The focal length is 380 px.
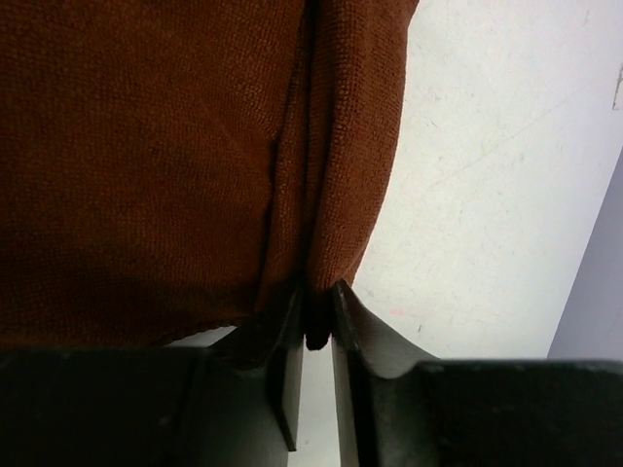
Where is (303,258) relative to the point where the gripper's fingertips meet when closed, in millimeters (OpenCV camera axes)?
(-5, -11, -8)

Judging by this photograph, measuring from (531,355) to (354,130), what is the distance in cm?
39.4

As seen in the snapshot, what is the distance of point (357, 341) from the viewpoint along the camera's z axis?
85 mm

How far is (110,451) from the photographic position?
2.9 centimetres

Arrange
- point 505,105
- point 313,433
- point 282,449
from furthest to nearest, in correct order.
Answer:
1. point 505,105
2. point 313,433
3. point 282,449

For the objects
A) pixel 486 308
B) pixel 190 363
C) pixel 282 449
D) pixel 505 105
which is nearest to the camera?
pixel 190 363

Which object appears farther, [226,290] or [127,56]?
[226,290]

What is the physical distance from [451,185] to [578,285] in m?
0.380

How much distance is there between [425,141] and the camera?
197 millimetres

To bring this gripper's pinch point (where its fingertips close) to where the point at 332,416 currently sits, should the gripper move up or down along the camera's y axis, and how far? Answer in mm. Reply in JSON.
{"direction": "down", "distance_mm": 77}

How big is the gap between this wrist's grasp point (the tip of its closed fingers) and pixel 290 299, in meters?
0.035

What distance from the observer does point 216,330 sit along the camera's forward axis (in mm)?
141

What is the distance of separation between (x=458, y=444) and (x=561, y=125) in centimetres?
35.7

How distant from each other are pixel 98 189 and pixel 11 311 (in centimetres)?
3.8

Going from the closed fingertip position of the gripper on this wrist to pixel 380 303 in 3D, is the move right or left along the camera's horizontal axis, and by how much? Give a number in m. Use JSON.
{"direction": "right", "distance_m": 0.034}

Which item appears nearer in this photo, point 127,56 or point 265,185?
point 127,56

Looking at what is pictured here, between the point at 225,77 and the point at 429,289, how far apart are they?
17.4cm

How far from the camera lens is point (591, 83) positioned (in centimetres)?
33.2

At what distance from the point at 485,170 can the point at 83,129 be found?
0.225 metres

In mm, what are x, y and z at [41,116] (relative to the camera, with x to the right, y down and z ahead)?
(-66, -29, 89)

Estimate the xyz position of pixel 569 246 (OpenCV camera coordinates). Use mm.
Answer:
(270, 8, 409)

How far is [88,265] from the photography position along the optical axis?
10.3cm

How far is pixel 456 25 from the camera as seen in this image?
19.1cm

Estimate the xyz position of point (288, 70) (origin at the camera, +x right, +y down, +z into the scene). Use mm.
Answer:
(-10, -57, 129)

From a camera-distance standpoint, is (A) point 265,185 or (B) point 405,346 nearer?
(B) point 405,346

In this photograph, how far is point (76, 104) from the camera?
93 mm

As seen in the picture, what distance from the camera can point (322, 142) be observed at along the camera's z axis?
0.130 meters
